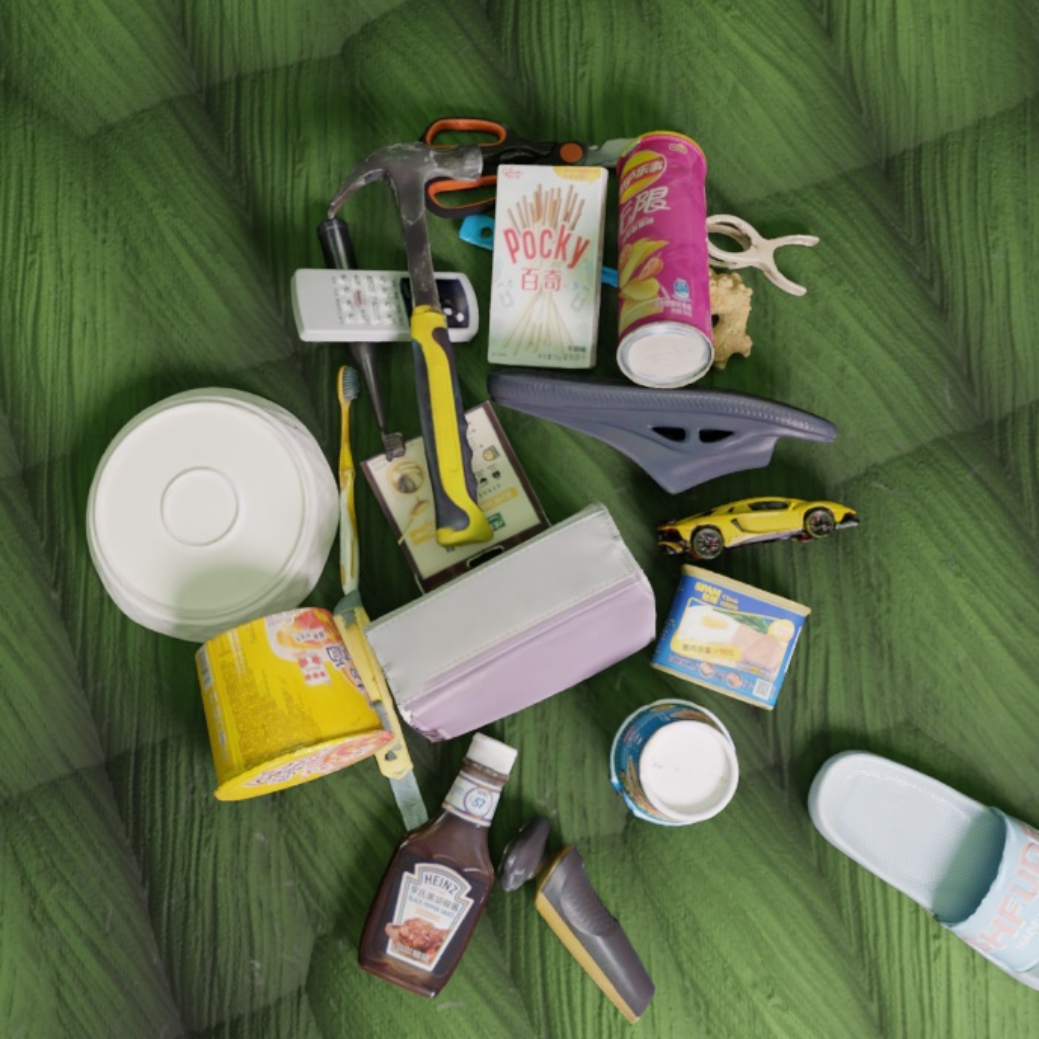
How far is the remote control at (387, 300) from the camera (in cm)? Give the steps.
Edge pixels: (292, 306), (479, 306)
Physical span across the line of sight ≈ 14.8 cm
Apparent span = 479 - 292 = 187 px
Focal length ≈ 1390 px
Depth = focal length * physical span / apparent span = 1390 * 14.8 / 187 = 110.0 cm
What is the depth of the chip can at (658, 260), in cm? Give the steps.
Edge pixels: (664, 131), (664, 389)
Physical span across the line of sight ≈ 19.5 cm
Apparent span = 389 - 131 = 258 px
Depth = focal length * physical span / apparent span = 1390 * 19.5 / 258 = 105.1 cm
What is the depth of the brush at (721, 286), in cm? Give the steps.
Edge pixels: (469, 214), (749, 356)
Physical span across the line of sight ≈ 25.2 cm
Apparent span = sqrt((749 - 469)^2 + (356 - 214)^2) = 314 px
Depth = focal length * physical span / apparent span = 1390 * 25.2 / 314 = 111.6 cm
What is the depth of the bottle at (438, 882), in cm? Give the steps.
Edge pixels: (501, 742), (391, 984)
Physical span across the line of sight ≈ 20.3 cm
Apparent span = sqrt((501 - 391)^2 + (984 - 742)^2) = 266 px
Depth = focal length * physical span / apparent span = 1390 * 20.3 / 266 = 106.1 cm
